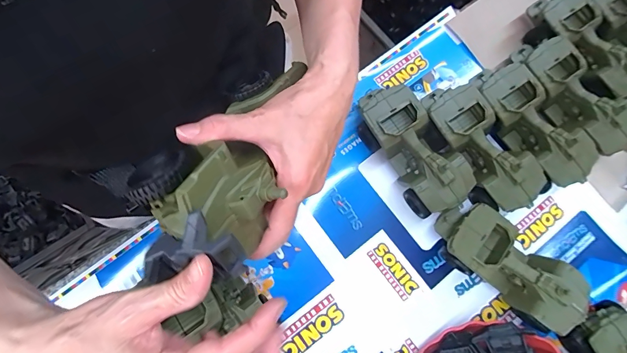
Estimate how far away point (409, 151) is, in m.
0.466
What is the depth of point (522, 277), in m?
0.433
